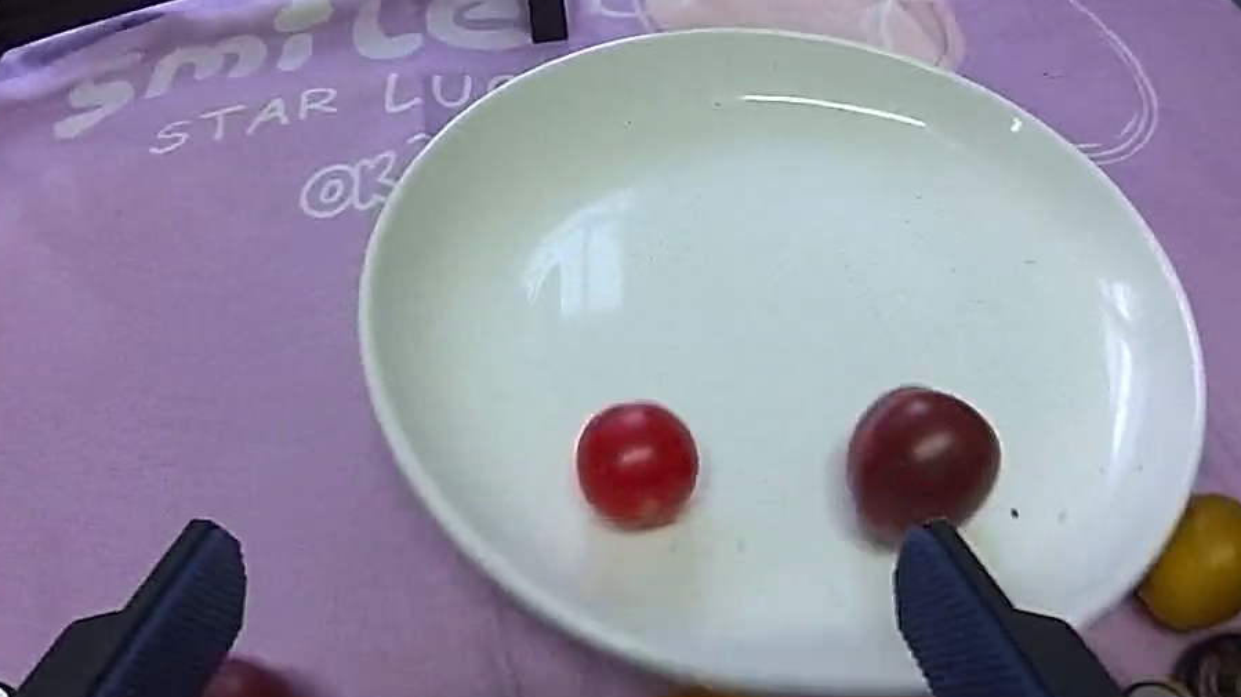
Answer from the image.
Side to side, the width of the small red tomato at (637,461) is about 29 millimetres.
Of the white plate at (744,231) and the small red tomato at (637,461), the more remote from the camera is the white plate.
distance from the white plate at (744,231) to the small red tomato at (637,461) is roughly 114 millimetres
